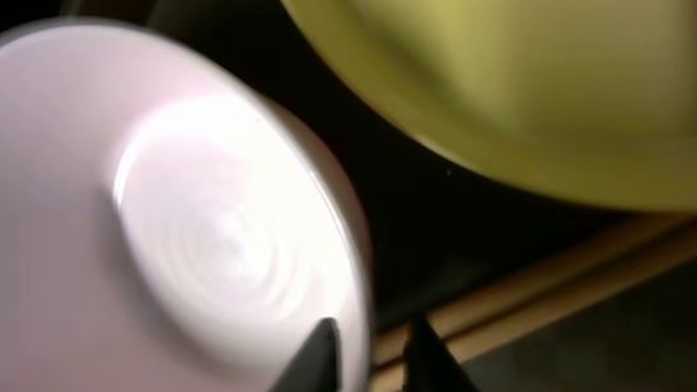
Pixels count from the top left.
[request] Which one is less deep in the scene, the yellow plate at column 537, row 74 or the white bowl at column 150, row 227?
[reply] The yellow plate, it seems.
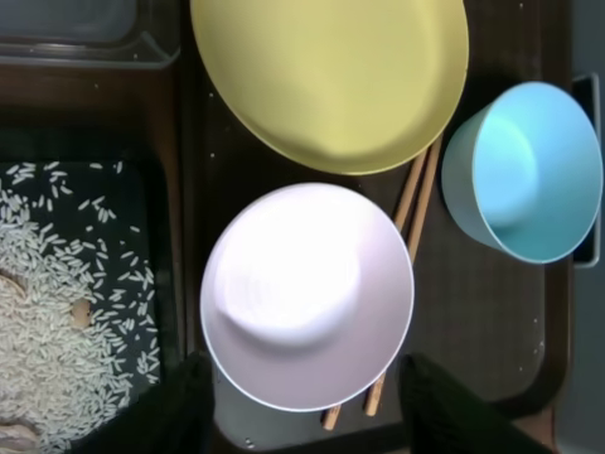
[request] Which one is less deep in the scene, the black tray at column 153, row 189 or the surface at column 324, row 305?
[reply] The black tray at column 153, row 189, it seems.
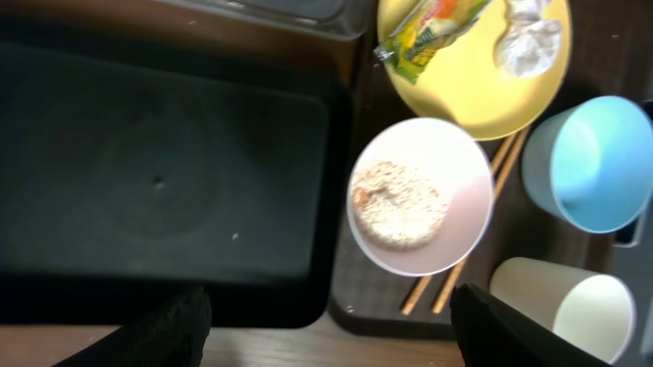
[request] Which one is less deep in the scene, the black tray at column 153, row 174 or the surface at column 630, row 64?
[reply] The black tray at column 153, row 174, it seems.
